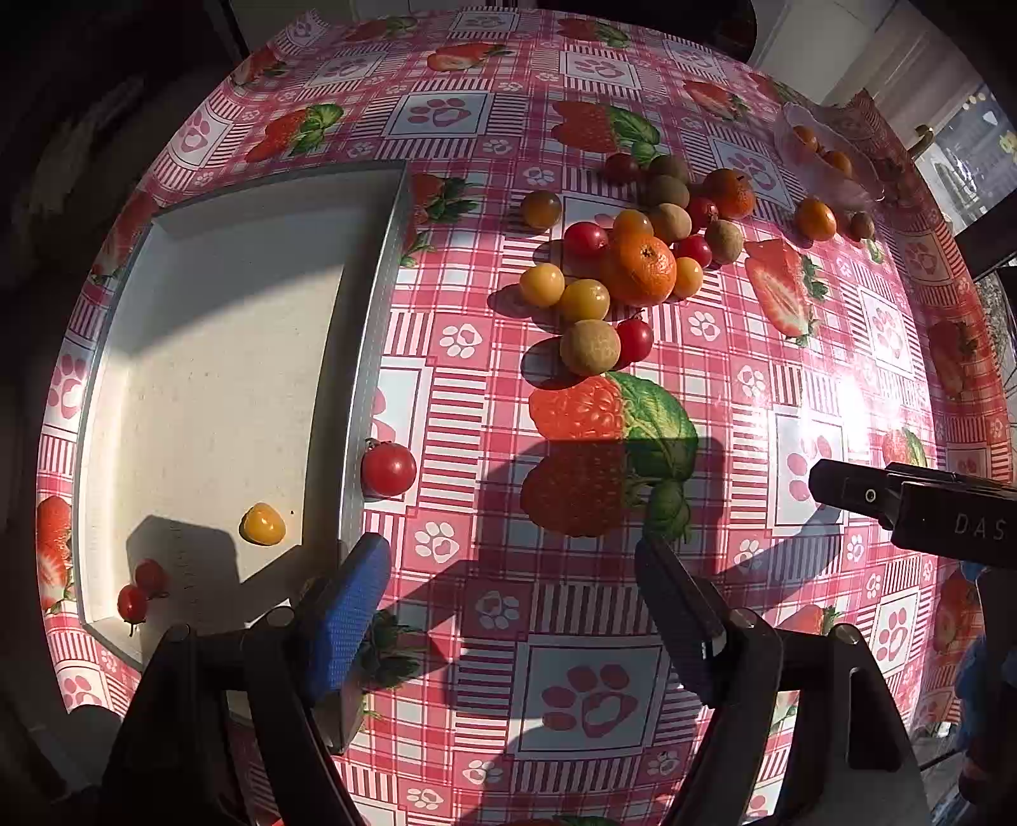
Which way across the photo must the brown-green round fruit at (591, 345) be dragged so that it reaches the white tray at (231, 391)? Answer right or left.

left

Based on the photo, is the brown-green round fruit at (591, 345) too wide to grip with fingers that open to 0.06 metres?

no

